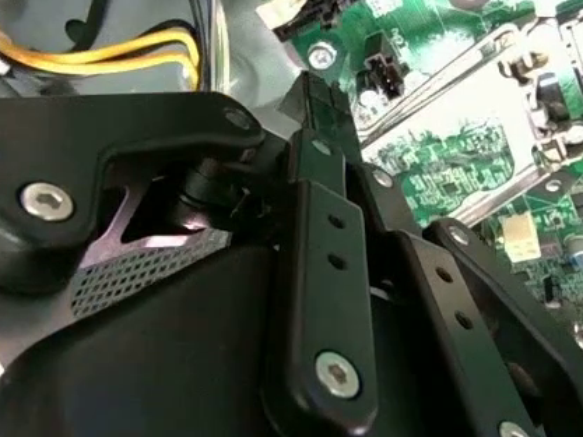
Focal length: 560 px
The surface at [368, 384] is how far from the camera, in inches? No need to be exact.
The distance between the lens and the surface at [368, 384] is 3 inches.
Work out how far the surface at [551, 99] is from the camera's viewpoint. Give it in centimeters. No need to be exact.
From the viewpoint of this photo, the surface at [551, 99] is 16 centimeters away.
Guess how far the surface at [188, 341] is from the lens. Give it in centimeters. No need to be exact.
In camera coordinates, the surface at [188, 341] has a depth of 7 centimeters.
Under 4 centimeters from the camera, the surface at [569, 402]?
no
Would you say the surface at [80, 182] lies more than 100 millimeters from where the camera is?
no
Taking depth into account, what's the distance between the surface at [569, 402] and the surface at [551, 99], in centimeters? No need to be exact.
The surface at [551, 99] lies at a distance from the surface at [569, 402] of about 9 centimeters.
